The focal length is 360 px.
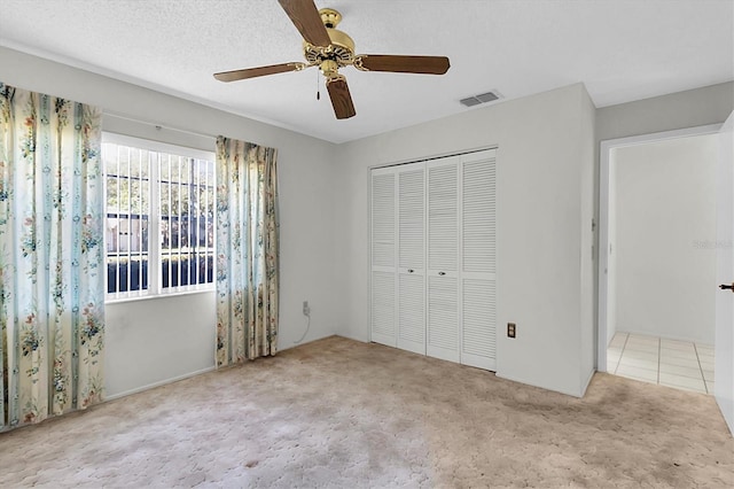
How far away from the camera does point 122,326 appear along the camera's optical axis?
2816mm

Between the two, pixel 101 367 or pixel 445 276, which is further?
pixel 445 276

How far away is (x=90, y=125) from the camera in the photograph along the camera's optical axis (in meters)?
2.58

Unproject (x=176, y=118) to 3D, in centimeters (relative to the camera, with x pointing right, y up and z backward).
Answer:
(-166, 109, -312)

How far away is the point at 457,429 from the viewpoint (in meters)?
2.33

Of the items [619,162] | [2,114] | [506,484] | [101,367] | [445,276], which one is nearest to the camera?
[506,484]

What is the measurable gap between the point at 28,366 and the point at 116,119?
183 cm

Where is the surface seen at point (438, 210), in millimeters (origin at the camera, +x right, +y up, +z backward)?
(747, 352, -3729)

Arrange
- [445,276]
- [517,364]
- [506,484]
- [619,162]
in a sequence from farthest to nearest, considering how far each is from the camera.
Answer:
[619,162], [445,276], [517,364], [506,484]

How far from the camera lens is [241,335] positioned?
352 centimetres

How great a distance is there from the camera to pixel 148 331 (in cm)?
297

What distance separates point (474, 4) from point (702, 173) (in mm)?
4120

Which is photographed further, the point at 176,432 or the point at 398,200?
the point at 398,200

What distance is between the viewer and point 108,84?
107 inches

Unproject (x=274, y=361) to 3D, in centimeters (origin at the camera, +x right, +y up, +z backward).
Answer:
(-94, -118, -364)

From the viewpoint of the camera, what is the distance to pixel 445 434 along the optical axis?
7.45 feet

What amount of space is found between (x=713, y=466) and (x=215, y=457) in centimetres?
277

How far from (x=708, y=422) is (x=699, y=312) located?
8.02 ft

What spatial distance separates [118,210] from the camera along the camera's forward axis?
2.83 metres

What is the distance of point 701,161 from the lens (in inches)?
164

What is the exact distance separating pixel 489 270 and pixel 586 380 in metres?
1.19

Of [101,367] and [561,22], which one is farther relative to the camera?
[101,367]

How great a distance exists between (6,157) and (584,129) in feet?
13.5
